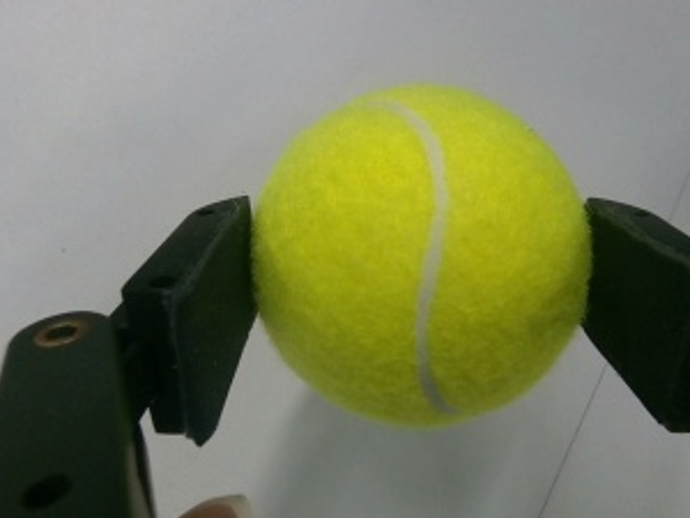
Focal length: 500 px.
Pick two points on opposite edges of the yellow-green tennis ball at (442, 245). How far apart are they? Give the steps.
Actual size ≈ 6.3 cm
Edge pixels: (269, 332), (569, 182)
Size in the image = √((569 - 269)² + (332 - 182)²) = 335 px
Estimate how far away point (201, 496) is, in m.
0.154
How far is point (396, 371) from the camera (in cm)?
8.4
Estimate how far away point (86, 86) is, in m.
0.206
